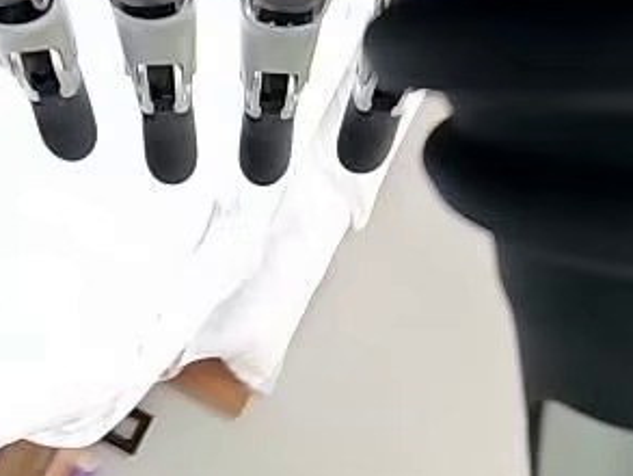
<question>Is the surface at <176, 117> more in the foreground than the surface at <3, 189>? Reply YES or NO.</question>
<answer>YES.</answer>
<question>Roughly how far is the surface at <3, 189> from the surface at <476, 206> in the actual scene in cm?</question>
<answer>45.2 centimeters.</answer>
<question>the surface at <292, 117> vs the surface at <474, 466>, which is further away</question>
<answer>The surface at <474, 466>.</answer>
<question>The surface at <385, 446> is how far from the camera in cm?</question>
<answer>159.8 centimeters.</answer>
